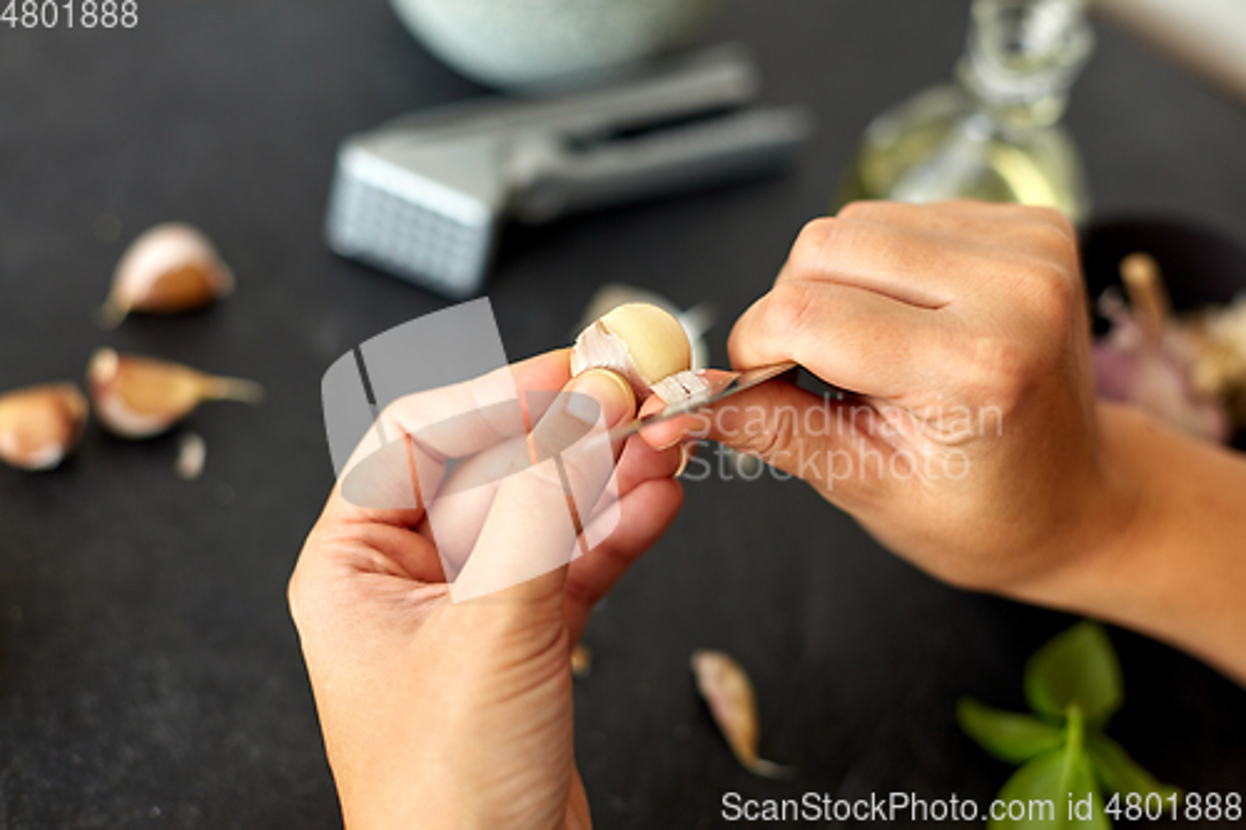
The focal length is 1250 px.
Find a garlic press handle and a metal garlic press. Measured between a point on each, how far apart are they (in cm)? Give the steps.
Garlic press handle: at (654, 163), depth ≈ 43.1 cm
Metal garlic press: at (546, 163), depth ≈ 41.9 cm
Difference in the image plane ≈ 3.6 cm
Depth difference = 43.1 - 41.9 = 1.2 cm
Straight-line distance = sqrt(difference in the image plane^2 + depth difference^2) = sqrt(3.6^2 + 1.2^2) = 3.8 cm
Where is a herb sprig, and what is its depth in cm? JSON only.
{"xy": [1065, 734], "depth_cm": 32.3}
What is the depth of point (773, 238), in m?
0.44
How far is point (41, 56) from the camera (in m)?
0.45
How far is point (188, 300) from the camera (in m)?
0.40
